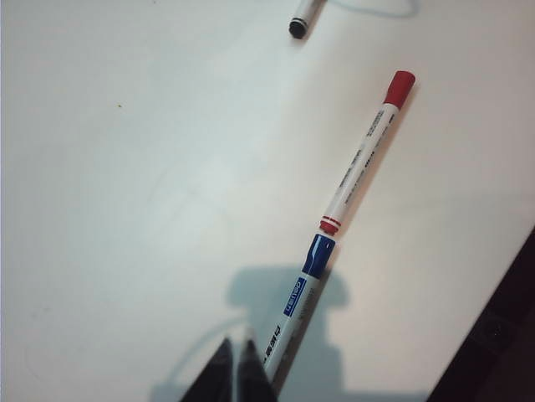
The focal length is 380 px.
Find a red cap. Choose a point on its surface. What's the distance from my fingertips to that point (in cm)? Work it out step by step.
Where the fingertips would meet: pixel (237, 354), depth ~ 9.5 cm
Red cap: pixel (402, 83), depth ~ 30.4 cm
Forward = object depth - fingertip depth = 30.4 - 9.5 = 20.9 cm
Right of the fingertips ~ 11.1 cm
Down from the fingertips ~ -13.3 cm
Distance = sqrt(forward**2 + right**2 + down**2) = sqrt(20.9**2 + 11.1**2 + (-13.3)**2) = 27.1 cm
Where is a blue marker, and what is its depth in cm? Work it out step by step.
Location: (303, 293)
Opposite edges: (285, 303), (308, 313)
Apparent size = sqrt((308 - 285)**2 + (313 - 303)**2) = 25 px
Actual size ~ 1.8 cm
Distance = focal length * actual size / apparent size = 380 * 1.8 / 25 = 27.4 cm
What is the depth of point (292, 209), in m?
0.307
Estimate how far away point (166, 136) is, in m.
0.347
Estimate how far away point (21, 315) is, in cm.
32.7
